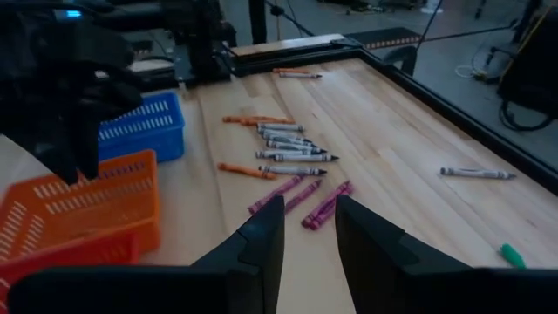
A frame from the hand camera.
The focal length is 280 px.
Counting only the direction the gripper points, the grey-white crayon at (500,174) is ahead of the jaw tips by 23.9 centimeters.
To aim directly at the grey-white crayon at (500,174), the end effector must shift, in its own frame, down.
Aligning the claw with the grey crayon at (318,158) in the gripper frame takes 4.0 centimeters to the right and 8.6 centimeters down.
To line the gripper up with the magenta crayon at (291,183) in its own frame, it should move 0.1 centimeters to the right and 10.4 centimeters down.
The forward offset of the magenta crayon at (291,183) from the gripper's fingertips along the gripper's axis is 23.6 centimeters.
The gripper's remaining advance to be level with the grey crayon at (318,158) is 28.0 centimeters.
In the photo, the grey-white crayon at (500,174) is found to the right of the gripper.
